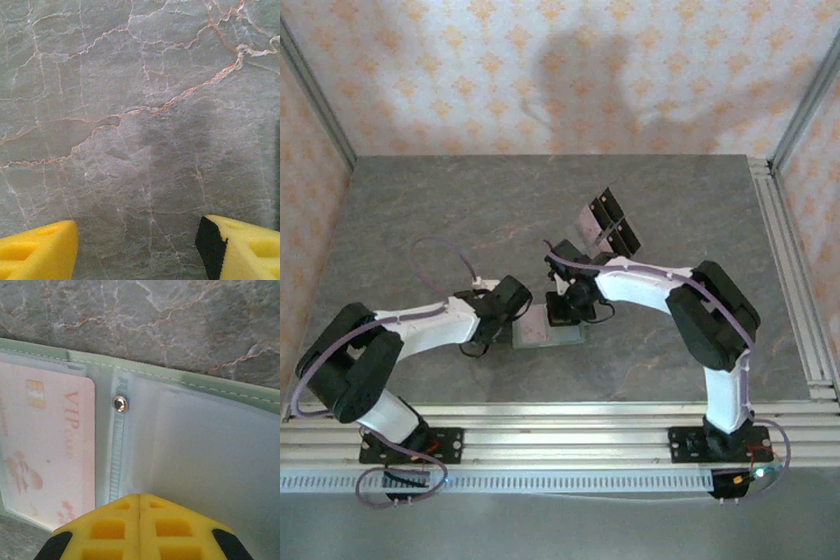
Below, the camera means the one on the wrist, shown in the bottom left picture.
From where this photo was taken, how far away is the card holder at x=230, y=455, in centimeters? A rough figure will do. 8 centimeters
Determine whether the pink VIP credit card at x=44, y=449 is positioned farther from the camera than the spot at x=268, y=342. yes
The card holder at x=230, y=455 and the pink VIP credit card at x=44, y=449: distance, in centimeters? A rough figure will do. 9 centimeters
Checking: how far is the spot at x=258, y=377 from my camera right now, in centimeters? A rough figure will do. 7 centimeters
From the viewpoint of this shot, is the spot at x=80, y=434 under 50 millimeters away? no
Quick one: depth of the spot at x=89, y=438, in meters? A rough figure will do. 0.10 meters
